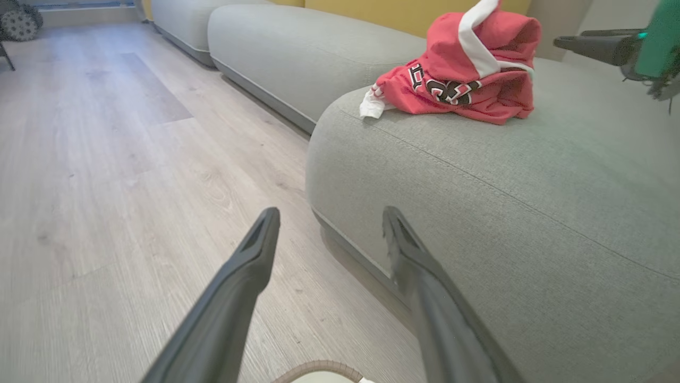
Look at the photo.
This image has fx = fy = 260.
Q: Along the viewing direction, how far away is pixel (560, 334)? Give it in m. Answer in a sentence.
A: The estimated depth of pixel (560, 334) from the camera is 0.267 metres.
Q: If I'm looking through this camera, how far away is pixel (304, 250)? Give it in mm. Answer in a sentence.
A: Pixel (304, 250) has a depth from the camera of 607 millimetres.
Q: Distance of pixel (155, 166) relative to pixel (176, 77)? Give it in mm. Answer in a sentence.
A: The Euclidean distance from pixel (176, 77) to pixel (155, 166) measures 876 millimetres.
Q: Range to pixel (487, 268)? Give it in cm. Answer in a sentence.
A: The estimated depth of pixel (487, 268) from the camera is 30.1 centimetres.
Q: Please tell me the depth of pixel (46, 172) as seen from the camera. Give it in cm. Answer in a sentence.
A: Measured from the camera, pixel (46, 172) is 71.5 centimetres away.
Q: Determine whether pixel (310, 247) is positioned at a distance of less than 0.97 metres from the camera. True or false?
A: True.
